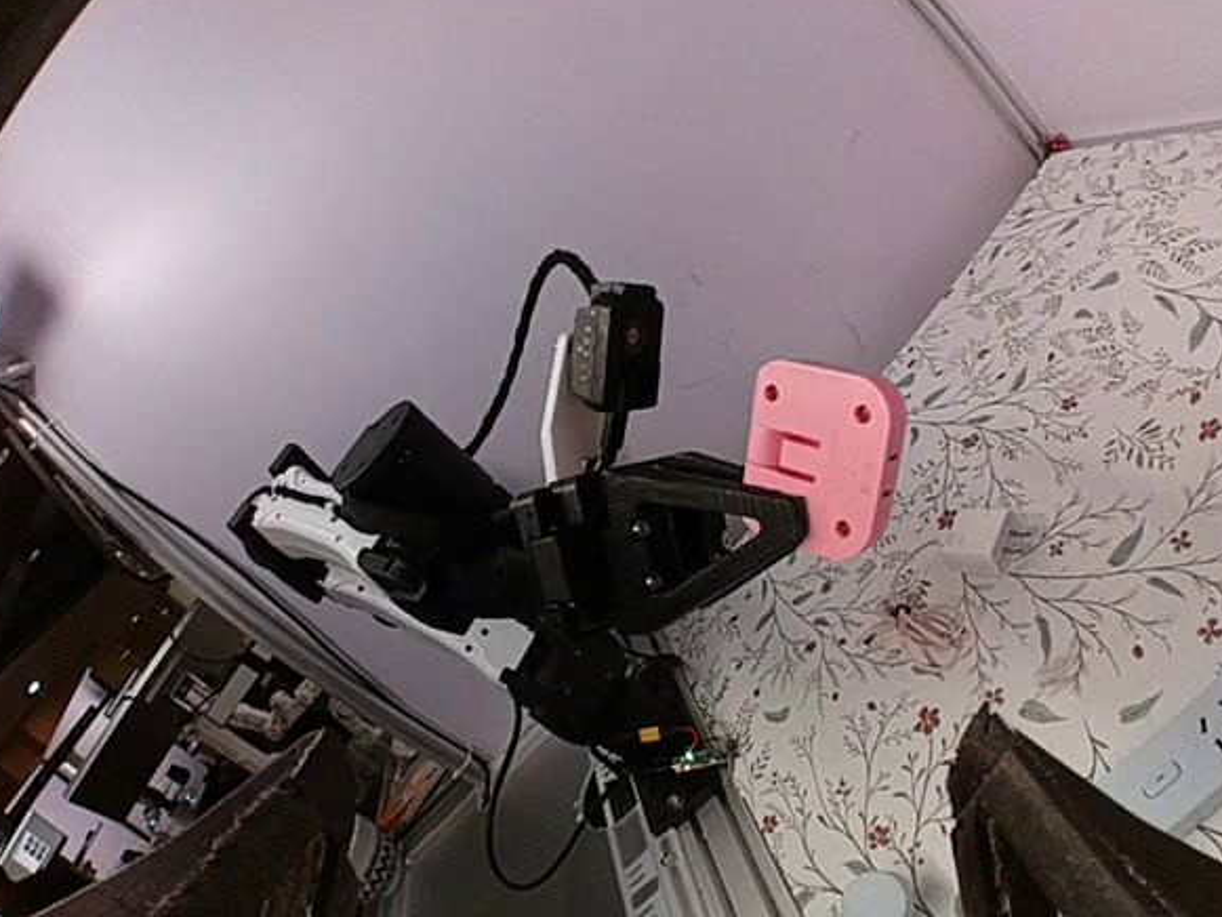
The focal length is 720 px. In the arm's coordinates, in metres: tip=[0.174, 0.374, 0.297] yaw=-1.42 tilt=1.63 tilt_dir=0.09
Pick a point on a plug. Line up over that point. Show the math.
Plug: pixel (825, 455)
Spot straight below the gripper: below the picture
Error right in the picture ≈ 0.028 m
Error up in the picture ≈ 0.147 m
Picture right, in the arm's axes = (cos(yaw), sin(yaw)) = (cos(-1.42), sin(-1.42)) = (0.150, -0.989)
Picture up, in the arm's axes = (-sin(yaw), cos(yaw)) = (0.989, 0.150)
Move = error right × picture right + error up × picture up = 0.028 × (0.150, -0.989) + 0.147 × (0.989, 0.150) = (0.150, -0.006) m
Goal = tip + move = (0.174, 0.374) + (0.150, -0.006) = (0.324, 0.368) m
Length of the move = √(0.150² + (-0.006)²) = 0.150 m
Lined up already (within 0.02 m)? 0.150 ≥ 0.02, so no
